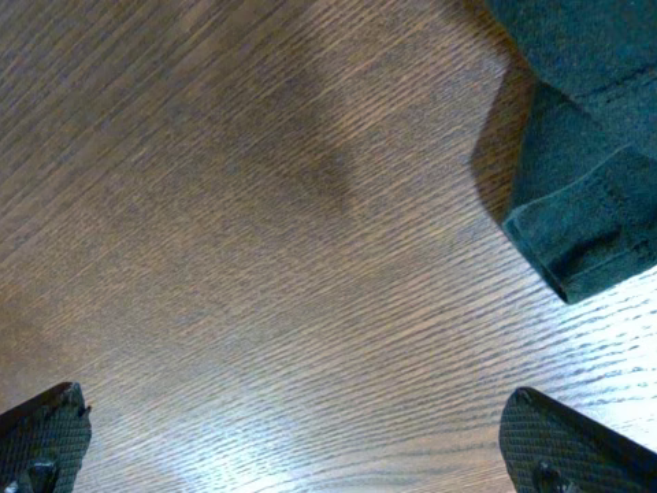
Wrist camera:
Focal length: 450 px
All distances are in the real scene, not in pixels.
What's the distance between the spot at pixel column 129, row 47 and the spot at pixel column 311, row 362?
12.5 centimetres
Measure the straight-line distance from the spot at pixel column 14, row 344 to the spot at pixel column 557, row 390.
About 22.4 centimetres apart.
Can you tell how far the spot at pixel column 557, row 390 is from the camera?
Its depth is about 16.1 centimetres.
